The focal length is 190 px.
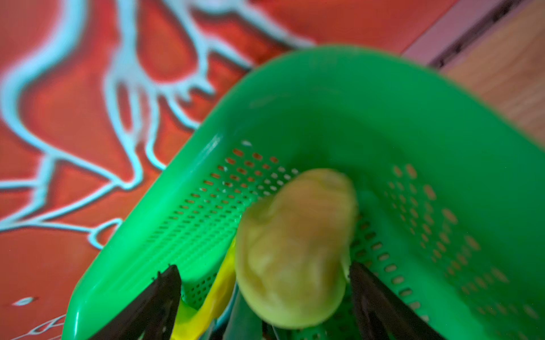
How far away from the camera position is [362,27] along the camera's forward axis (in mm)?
127

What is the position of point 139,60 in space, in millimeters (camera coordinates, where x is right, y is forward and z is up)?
(-59, 89, 46)

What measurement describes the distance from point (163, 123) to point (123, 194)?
74mm

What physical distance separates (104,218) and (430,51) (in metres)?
0.28

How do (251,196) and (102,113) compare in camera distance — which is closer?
(102,113)

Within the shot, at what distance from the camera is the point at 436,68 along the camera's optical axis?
0.13 meters

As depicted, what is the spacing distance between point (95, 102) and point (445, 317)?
20.9 centimetres

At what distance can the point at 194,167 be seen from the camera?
11.0 centimetres

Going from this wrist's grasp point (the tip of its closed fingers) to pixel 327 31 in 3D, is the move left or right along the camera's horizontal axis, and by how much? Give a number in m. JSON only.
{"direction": "right", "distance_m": 0.039}

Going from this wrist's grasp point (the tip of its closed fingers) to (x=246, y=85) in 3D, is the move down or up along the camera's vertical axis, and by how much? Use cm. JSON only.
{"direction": "up", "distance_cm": 8.4}

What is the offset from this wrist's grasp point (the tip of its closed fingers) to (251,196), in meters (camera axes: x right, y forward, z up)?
(-0.010, 0.052, 0.027)

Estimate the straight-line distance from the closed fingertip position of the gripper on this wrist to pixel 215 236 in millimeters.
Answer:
101

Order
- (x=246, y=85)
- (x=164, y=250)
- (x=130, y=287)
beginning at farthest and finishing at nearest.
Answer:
(x=130, y=287)
(x=164, y=250)
(x=246, y=85)

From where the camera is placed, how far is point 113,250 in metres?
0.15

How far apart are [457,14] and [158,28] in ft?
0.61

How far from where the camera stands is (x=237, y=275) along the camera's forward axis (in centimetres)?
10.4

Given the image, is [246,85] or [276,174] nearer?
[246,85]

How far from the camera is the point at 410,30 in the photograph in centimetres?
14.0

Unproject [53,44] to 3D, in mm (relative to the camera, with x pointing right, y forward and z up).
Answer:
(-82, 74, 43)

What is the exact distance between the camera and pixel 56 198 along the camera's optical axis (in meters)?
0.13

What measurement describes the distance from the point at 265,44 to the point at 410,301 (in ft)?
0.53

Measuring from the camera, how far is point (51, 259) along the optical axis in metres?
0.17

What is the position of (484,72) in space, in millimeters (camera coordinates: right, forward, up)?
(128, 112, 50)

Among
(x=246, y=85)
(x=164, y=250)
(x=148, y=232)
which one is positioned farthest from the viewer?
(x=164, y=250)

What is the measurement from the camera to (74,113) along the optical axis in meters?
0.09

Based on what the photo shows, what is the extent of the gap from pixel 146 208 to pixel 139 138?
4.4cm

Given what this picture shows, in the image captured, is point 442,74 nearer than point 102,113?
No
